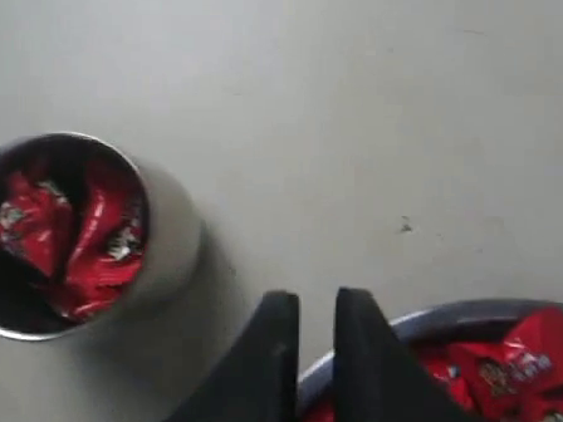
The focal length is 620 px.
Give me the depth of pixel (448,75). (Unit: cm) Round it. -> 28 centimeters
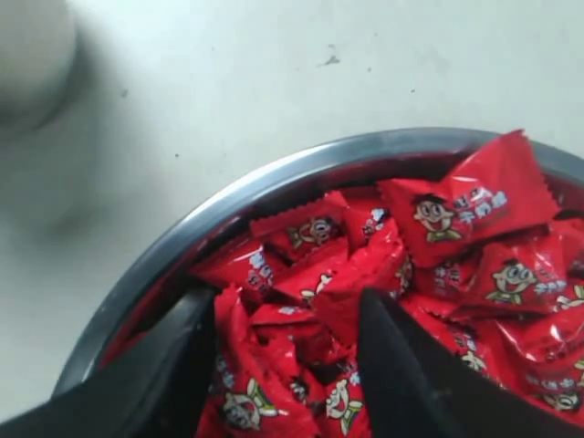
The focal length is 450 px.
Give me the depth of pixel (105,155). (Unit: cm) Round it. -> 16 centimeters
